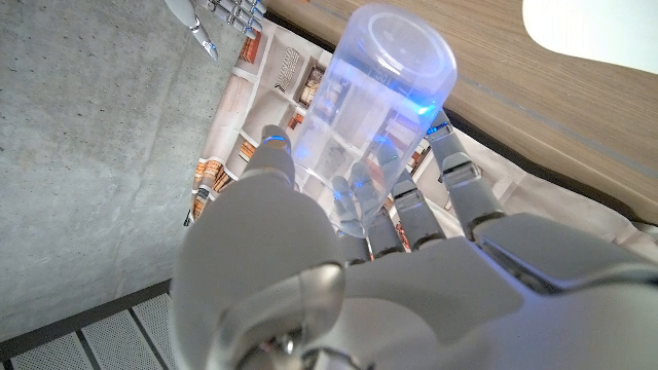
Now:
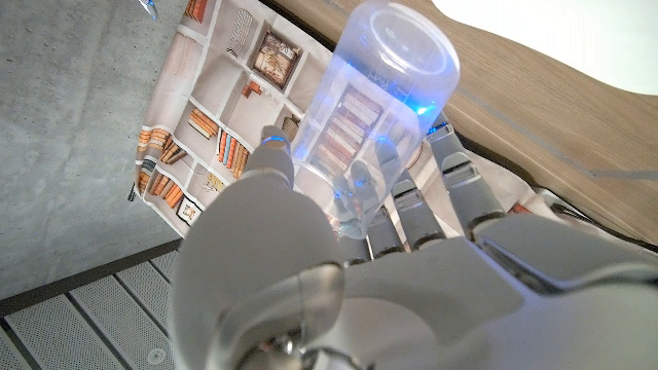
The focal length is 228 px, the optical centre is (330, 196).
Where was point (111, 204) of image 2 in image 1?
[169, 227]
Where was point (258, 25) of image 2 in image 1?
[304, 61]
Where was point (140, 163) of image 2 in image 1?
[196, 192]
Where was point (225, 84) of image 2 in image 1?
[273, 118]
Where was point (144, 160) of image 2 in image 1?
[199, 189]
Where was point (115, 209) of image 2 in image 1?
[172, 232]
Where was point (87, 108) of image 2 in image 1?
[156, 145]
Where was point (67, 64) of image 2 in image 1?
[143, 109]
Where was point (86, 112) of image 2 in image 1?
[155, 148]
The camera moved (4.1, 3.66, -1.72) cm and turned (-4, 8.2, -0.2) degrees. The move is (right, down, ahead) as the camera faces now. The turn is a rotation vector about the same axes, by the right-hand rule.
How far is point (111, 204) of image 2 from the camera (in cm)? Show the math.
In image 1: (169, 227)
Lens distortion: small
With the camera's turn undone = (169, 227) rotated by (4, -8.2, 0.2) degrees = (116, 213)
Disparity in y = 213 - 204 = 9 px, too small to triangulate
Depth ≈ 115.5 cm
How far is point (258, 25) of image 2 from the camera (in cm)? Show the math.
In image 1: (304, 61)
Lens distortion: small, but non-square pixels can throw off triangulation
Depth ≈ 74.1 cm
